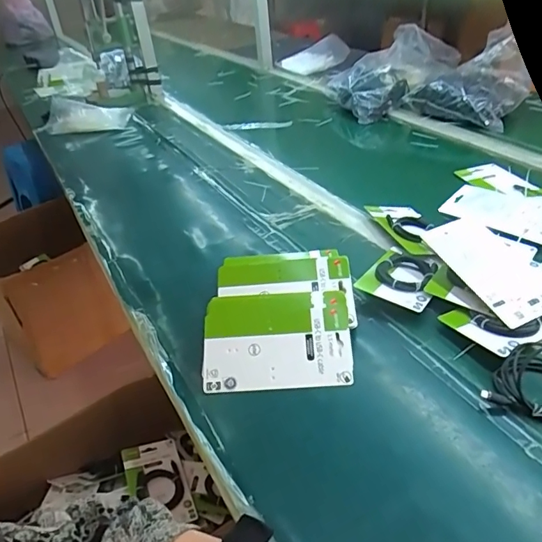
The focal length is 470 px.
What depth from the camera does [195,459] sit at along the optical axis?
0.951m

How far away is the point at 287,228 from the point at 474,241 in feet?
1.049

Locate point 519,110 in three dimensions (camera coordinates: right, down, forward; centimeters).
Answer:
(67.7, -43.6, 129.3)

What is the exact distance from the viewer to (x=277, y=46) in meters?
2.219

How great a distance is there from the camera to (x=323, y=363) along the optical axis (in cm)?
58.0

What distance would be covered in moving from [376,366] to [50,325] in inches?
49.73

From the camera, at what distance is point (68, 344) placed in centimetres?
157.0

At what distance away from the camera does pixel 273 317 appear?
61.4 cm

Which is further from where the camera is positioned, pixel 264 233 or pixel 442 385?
pixel 264 233

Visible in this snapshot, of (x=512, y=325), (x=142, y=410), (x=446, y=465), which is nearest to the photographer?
(x=446, y=465)

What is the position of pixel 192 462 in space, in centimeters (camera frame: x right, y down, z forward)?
(-14.8, 36.3, 89.9)

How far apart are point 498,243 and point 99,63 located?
1757mm

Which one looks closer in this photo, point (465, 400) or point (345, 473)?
point (345, 473)

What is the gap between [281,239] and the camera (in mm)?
857

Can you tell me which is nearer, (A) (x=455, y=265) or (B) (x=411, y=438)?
(B) (x=411, y=438)

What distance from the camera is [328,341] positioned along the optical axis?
59.3cm

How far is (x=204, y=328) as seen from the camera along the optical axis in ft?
2.023

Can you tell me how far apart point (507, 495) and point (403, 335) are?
0.229 m

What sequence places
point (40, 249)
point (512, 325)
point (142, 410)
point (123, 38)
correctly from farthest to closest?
point (123, 38)
point (40, 249)
point (142, 410)
point (512, 325)

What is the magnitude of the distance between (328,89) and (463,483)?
1.298 meters

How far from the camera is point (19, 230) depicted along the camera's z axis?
1586 mm

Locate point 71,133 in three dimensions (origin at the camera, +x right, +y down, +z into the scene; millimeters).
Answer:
(-574, -396, 1369)

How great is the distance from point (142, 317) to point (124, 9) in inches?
57.50
